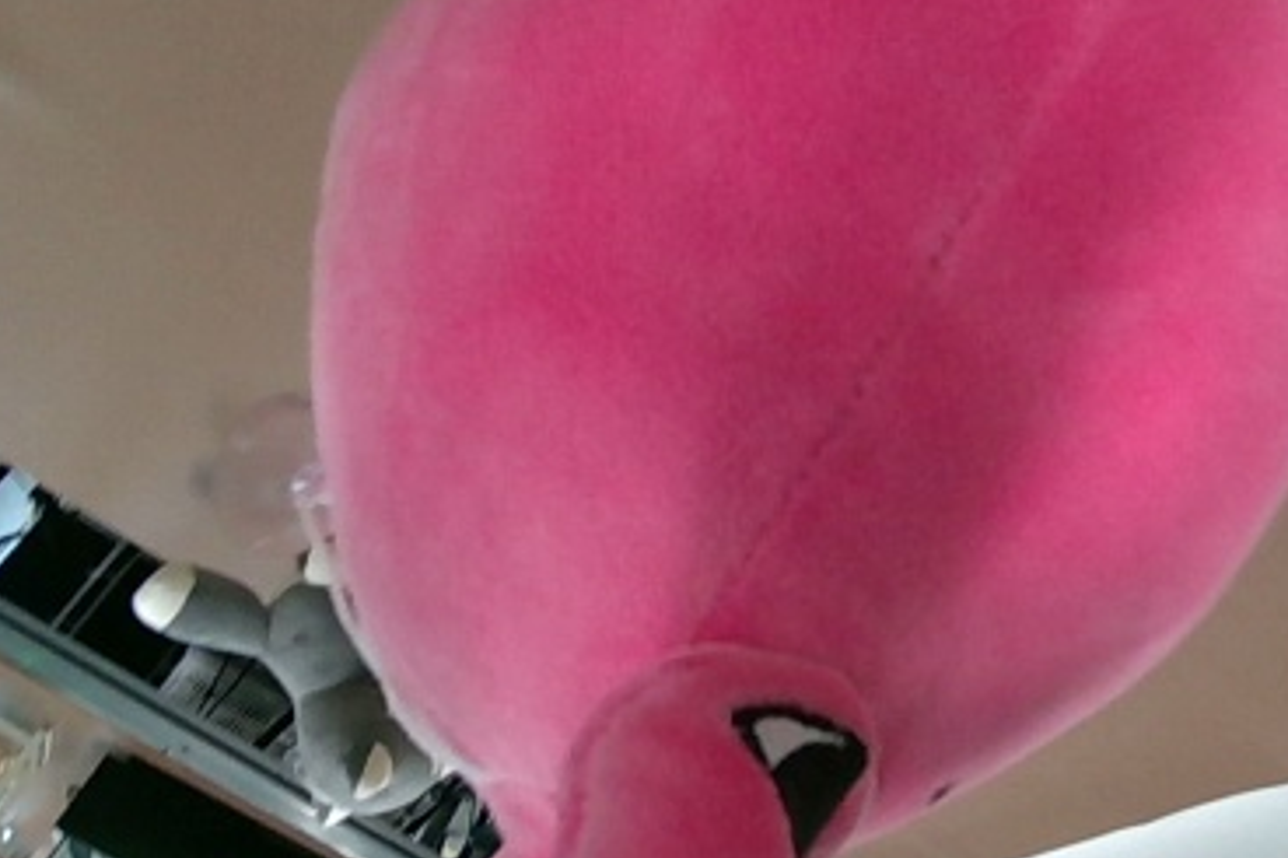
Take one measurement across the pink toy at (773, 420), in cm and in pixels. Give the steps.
Physical size ~ 14.1 cm
Edges: (344, 112), (1131, 678)
Apparent size = sqrt((1131 - 344)**2 + (678 - 112)**2) = 969 px
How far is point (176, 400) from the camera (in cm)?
98.4
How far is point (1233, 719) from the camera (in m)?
0.756
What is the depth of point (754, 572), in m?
0.164
